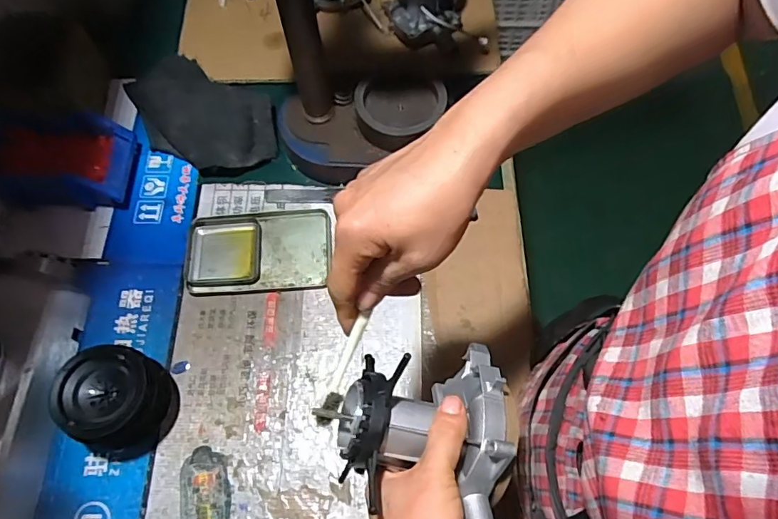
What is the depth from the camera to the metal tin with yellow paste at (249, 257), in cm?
65.7
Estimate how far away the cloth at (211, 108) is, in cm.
70.7
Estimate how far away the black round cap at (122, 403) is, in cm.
55.8
